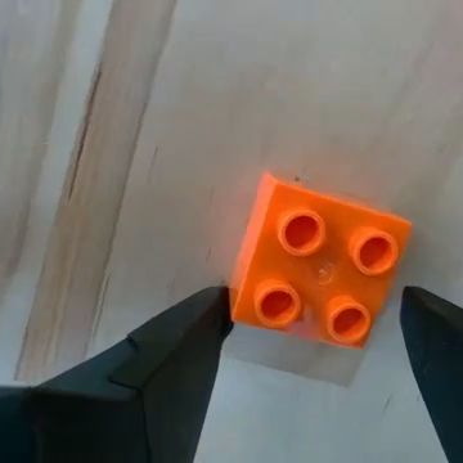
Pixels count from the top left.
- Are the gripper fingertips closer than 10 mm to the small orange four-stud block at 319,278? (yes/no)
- no
